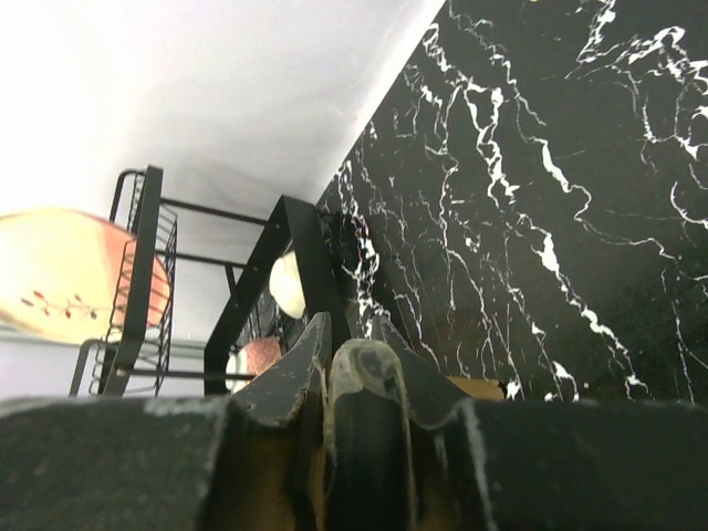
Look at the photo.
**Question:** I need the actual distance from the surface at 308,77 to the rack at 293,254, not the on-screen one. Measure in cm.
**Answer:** 23.0 cm or so.

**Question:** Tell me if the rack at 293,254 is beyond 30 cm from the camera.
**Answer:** Yes.

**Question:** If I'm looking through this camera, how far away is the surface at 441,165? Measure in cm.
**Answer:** That's 43.5 cm.

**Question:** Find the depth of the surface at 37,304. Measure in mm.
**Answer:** I'd say 499 mm.

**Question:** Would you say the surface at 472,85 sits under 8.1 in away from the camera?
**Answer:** No.

